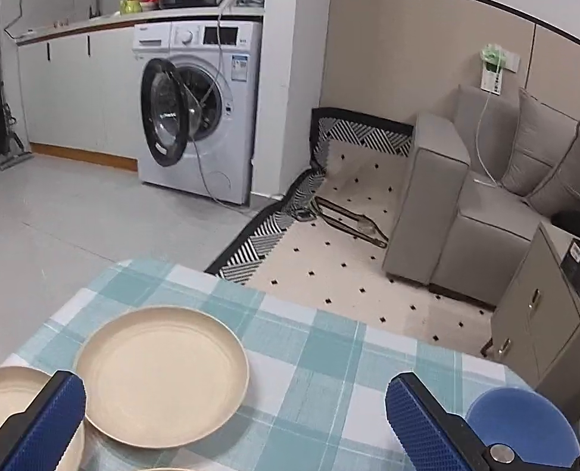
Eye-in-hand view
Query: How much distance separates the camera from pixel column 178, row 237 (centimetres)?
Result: Approx. 142 cm.
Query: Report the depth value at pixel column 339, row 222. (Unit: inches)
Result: Approx. 66 in.
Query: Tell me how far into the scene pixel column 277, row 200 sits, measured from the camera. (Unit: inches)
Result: Approx. 65 in.
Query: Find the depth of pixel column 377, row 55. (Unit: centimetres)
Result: Approx. 166 cm.
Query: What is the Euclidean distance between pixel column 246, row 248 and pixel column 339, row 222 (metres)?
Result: Approx. 0.48 m.
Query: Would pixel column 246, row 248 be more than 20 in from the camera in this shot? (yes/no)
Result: Yes.
